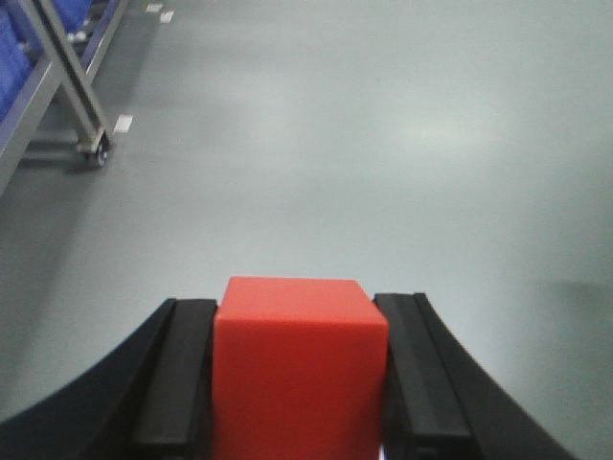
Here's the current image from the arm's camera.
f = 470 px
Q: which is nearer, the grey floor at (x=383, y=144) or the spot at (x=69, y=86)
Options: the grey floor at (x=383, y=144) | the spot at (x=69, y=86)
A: the spot at (x=69, y=86)
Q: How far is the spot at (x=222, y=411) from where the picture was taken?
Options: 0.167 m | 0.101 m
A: 0.101 m
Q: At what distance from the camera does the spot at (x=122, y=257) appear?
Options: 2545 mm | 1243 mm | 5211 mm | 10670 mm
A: 1243 mm
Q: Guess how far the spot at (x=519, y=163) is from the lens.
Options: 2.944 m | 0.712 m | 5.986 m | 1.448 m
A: 1.448 m
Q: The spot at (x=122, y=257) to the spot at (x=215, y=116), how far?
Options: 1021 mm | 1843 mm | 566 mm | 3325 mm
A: 566 mm
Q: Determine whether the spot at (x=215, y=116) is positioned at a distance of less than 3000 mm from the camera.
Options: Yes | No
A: Yes
